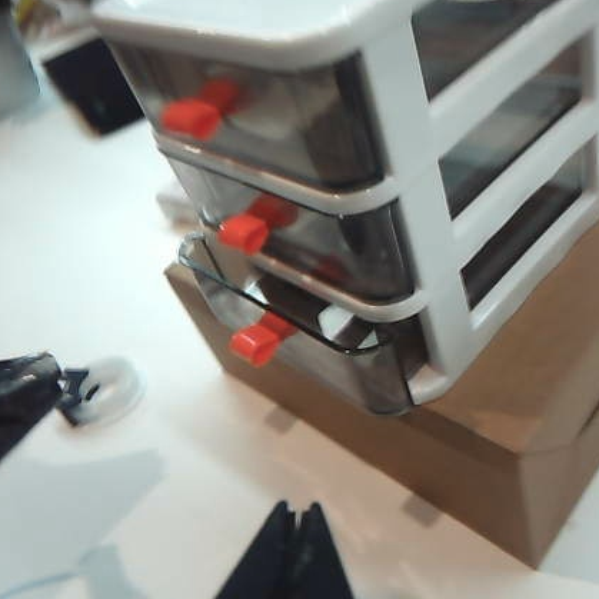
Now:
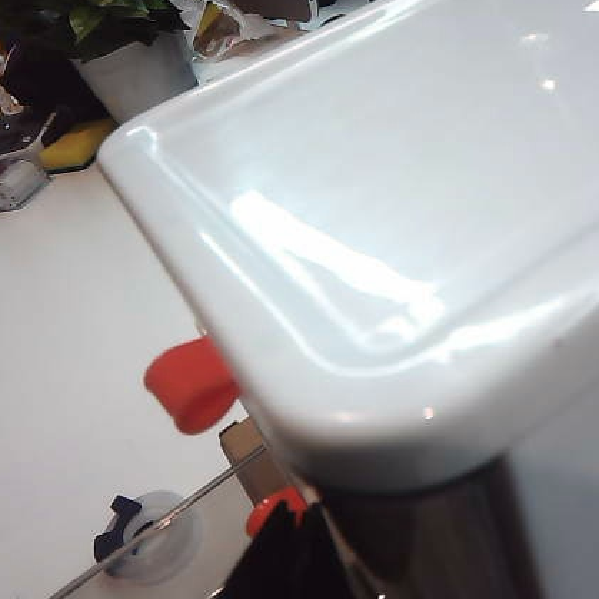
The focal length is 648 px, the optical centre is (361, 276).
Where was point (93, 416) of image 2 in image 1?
[13, 336]
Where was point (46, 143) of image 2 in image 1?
out of view
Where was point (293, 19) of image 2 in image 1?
out of view
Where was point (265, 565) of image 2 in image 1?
on the gripper
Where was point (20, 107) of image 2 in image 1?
out of view
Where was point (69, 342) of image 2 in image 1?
out of view
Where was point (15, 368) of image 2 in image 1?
out of view
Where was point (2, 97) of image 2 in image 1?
out of view
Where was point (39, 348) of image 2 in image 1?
out of view
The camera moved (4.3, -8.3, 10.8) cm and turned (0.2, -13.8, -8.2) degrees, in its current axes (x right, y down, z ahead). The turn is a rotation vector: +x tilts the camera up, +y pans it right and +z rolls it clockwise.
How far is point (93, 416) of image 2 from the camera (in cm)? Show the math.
Match in image 1: (13, 336)
Lens distortion: small
With the camera's turn undone = (13, 336) rotated by (-0.2, 13.8, 8.2) degrees = (189, 298)
Parallax in y = 298 - 416 = -118 px
Pixels from centre = 298 - 276 = 22 px
Depth = (focal length * move down - pixels from centre * move ahead) / parallax = (648 * (-8.3) - 22 * 10.8) / (-118) = (-5378.4 - 237.6) / (-118) = -5616 / (-118) = 47.6 cm
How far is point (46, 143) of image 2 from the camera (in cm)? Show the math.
Match in image 1: out of view, so can't triangulate
Depth ≈ 94.8 cm
